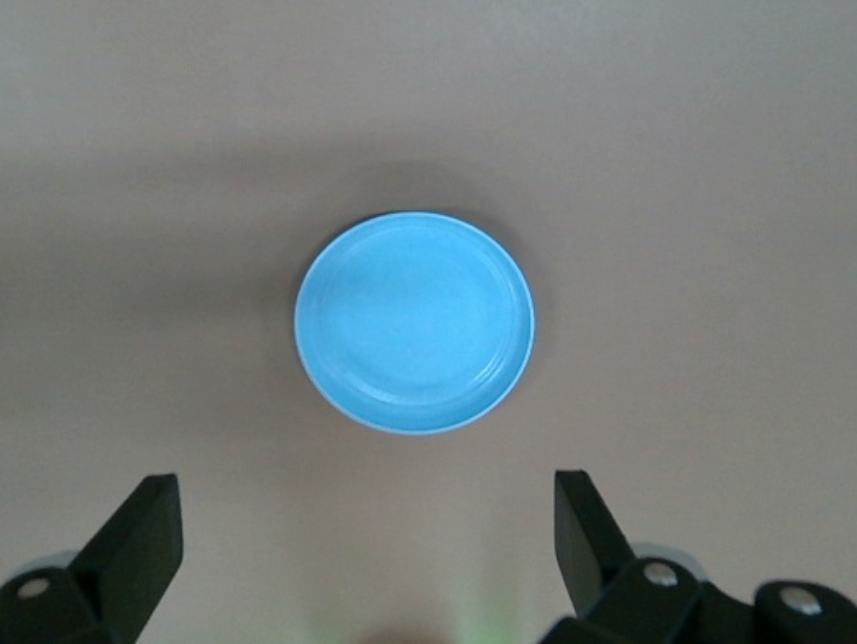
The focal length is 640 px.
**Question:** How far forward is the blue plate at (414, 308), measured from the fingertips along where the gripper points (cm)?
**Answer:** about 37.5 centimetres

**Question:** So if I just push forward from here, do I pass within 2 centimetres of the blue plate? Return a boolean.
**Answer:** false

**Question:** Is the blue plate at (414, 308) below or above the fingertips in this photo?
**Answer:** above

